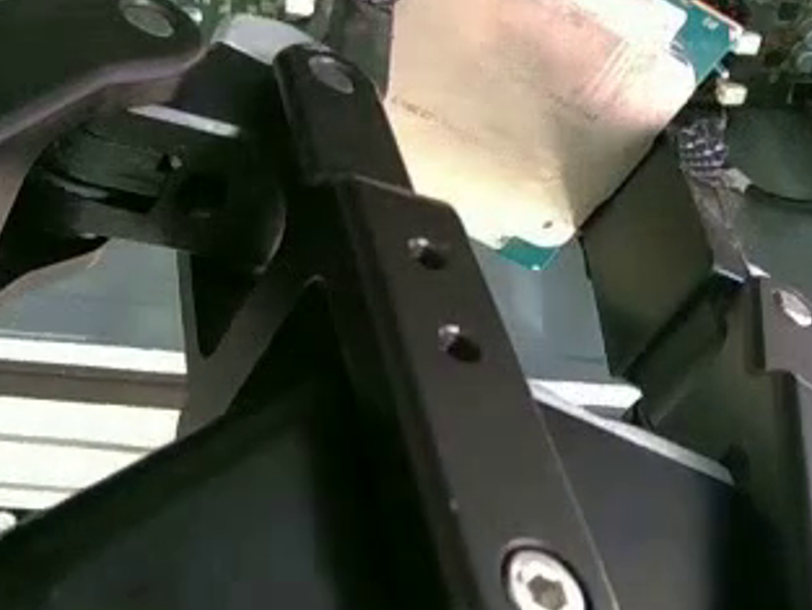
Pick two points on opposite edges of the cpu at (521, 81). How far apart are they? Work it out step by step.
Actual size ≈ 4.2 cm
Endpoints: (395, 8), (644, 153)
Size in the image = √((644 - 395)² + (153 - 8)²) = 288 px
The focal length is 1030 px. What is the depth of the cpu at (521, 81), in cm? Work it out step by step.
Depth = focal length · actual size / size in the image = 1030 · 4.2 / 288 = 15.0 cm
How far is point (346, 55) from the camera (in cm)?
12.5
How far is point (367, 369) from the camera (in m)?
0.076
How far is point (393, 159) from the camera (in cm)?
10.2
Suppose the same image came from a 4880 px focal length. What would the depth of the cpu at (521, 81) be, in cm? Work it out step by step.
Depth = focal length · actual size / size in the image = 4880 · 4.2 / 288 = 71.2 cm
